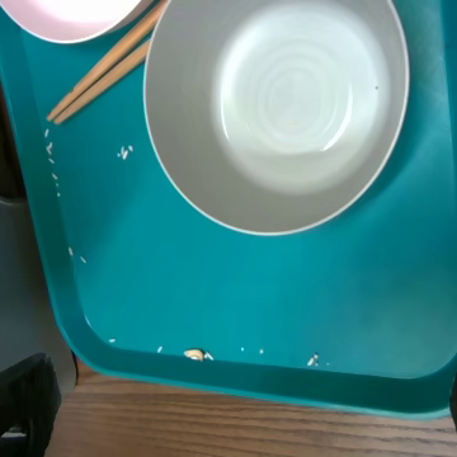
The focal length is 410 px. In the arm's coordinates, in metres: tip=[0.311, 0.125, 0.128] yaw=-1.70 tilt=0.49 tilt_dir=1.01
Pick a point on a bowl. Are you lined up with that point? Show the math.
Bowl: pixel (277, 75)
Going straight down, the gripper lands at: (366, 242)
Gap right in the picture ≈ -0.050 m
Gap up in the picture ≈ 0.082 m
Picture right, in the arm's axes = (cos(yaw), sin(yaw)) = (cos(-1.70), sin(-1.70)) = (-0.129, -0.992)
Picture up, in the arm's axes = (-sin(yaw), cos(yaw)) = (0.992, -0.129)
Move = gap right × picture right + gap up × picture up = -0.050 × (-0.129, -0.992) + 0.082 × (0.992, -0.129) = (0.088, 0.039) m
Goal = tip + move = (0.311, 0.125) + (0.088, 0.039) = (0.399, 0.164) m
Length of the move = √(0.088² + 0.039²) = 0.096 m
Lined up (within 0.02 m)? 0.096 ≥ 0.02, so no
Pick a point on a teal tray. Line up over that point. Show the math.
Teal tray: pixel (371, 291)
Going straight down, the gripper lands at: (366, 242)
Gap right in the picture ≈ 0.004 m
Gap up in the picture ≈ -0.027 m
Picture right, in the arm's axes = (cos(yaw), sin(yaw)) = (cos(-1.70), sin(-1.70)) = (-0.129, -0.992)
Picture up, in the arm's axes = (-sin(yaw), cos(yaw)) = (0.992, -0.129)
Move = gap right × picture right + gap up × picture up = 0.004 × (-0.129, -0.992) + (-0.027) × (0.992, -0.129) = (-0.027, 0.000) m
Goal = tip + move = (0.311, 0.125) + (-0.027, 0.000) = (0.284, 0.125) m
Length of the move = √((-0.027)² + 0.000²) = 0.027 m
Lined up before moving (within 0.02 m)? 0.027 ≥ 0.02, so no
